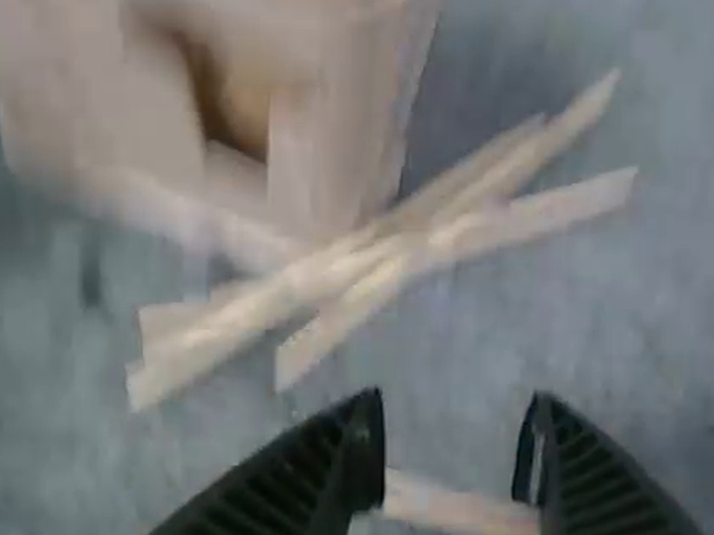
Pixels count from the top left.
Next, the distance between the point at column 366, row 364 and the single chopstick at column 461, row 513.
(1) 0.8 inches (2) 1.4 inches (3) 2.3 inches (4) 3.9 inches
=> 3
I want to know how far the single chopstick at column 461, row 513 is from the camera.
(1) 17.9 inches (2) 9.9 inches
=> 2
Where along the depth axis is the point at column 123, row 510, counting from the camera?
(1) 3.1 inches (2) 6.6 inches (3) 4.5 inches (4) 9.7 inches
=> 4
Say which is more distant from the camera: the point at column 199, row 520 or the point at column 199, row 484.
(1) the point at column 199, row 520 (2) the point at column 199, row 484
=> 2
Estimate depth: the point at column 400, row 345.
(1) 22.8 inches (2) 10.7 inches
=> 2
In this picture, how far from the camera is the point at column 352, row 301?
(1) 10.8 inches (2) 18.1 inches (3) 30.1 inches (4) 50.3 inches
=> 1
